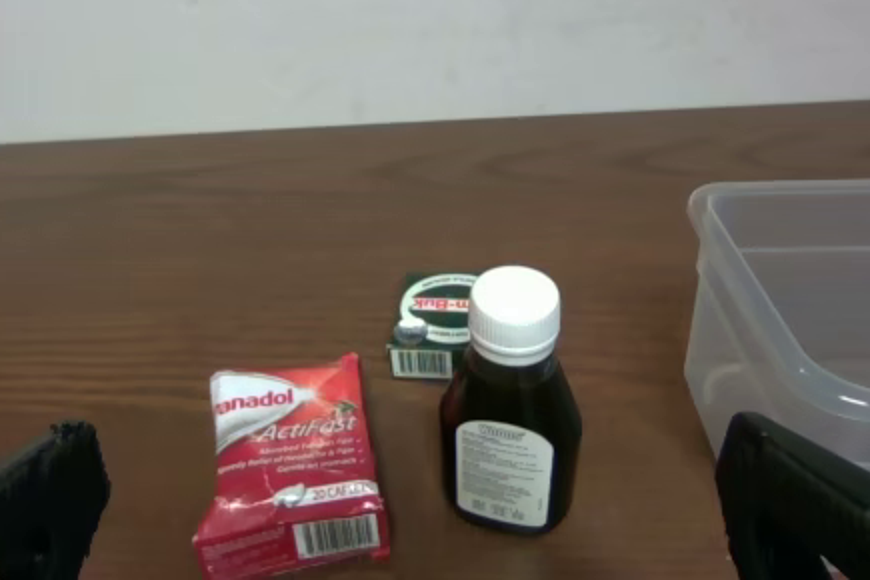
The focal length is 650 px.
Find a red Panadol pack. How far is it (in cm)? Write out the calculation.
Position in the image: (295, 517)
Edges: (219, 476), (372, 456)
Size in the image = sqrt((372 - 219)^2 + (476 - 456)^2) = 154 px
Actual size: about 5.8 cm
Distance = focal length * actual size / size in the image = 650 * 5.8 / 154 = 24.5 cm
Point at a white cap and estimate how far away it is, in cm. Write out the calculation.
Position in the image: (513, 293)
Edges: (514, 267), (514, 365)
Size in the image = 365 - 267 = 98 px
Actual size: about 3.3 cm
Distance = focal length * actual size / size in the image = 650 * 3.3 / 98 = 21.9 cm
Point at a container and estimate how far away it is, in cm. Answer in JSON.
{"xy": [863, 311], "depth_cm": 31.5}
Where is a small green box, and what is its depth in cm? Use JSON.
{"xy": [427, 347], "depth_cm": 32.5}
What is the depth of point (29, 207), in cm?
52.4
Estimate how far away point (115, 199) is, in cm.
52.8
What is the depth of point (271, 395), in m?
0.281
